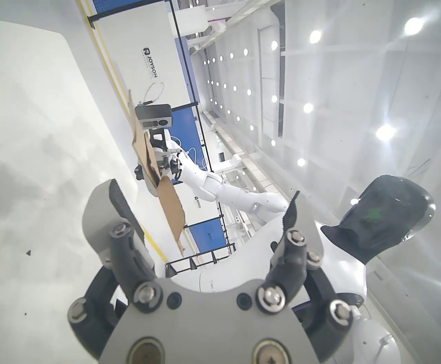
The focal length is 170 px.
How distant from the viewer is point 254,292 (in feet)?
0.20

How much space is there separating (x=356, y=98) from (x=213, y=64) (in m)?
5.16

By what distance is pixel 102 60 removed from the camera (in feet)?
7.09

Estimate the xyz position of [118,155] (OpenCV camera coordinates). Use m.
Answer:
(-0.366, -0.119, 0.647)

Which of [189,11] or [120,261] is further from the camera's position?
[189,11]

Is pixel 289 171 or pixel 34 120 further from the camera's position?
pixel 289 171

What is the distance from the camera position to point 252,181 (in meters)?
6.27

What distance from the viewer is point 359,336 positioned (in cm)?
29.7

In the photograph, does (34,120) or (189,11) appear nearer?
(34,120)

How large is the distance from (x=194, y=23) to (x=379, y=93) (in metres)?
4.13

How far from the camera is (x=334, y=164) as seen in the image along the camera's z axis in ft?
12.58

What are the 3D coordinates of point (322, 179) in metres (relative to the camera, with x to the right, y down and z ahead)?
(2.944, -0.156, 4.240)

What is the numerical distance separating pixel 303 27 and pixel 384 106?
2.46 meters

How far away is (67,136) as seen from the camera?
1.258 feet

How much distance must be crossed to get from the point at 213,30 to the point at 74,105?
616.5cm

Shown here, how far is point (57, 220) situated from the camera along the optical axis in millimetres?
301

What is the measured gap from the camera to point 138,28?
2.16 m

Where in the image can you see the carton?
(170, 204)
